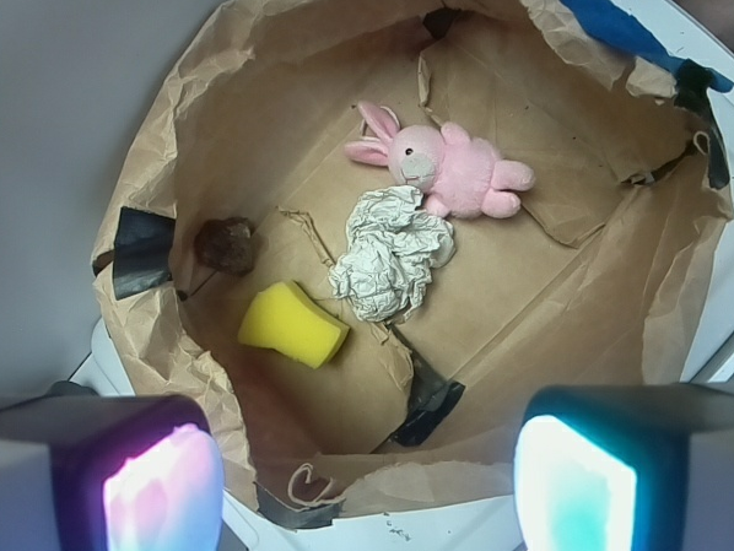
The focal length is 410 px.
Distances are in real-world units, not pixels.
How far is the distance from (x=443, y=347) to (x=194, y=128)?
173 mm

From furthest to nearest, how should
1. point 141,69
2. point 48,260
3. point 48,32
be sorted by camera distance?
point 48,260 → point 141,69 → point 48,32

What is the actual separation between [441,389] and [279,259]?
0.126 metres

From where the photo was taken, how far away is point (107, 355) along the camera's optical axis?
274mm

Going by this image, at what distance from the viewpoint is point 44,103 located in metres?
0.160

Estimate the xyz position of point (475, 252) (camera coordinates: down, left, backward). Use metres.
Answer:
(-0.014, -0.063, -0.236)

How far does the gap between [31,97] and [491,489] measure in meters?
0.228

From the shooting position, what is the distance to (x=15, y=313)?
0.221 m

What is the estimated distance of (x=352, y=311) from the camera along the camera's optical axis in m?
0.240

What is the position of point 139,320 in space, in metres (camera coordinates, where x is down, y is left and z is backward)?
(0.018, 0.089, -0.154)

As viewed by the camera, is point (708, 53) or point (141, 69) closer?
point (141, 69)

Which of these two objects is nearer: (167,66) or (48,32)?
(48,32)

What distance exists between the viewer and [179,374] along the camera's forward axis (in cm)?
15.7

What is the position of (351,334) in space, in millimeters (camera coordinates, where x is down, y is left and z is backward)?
(35, 9, -239)

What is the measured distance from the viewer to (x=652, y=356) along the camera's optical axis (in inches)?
4.45

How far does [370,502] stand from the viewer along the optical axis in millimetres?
121

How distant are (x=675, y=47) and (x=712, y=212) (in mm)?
201

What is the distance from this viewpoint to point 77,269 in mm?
233

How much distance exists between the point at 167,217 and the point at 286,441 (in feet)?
0.453

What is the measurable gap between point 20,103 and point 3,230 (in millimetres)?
69

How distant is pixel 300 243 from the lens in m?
0.255

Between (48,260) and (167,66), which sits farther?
(48,260)

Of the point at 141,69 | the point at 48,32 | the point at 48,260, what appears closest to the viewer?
the point at 48,32
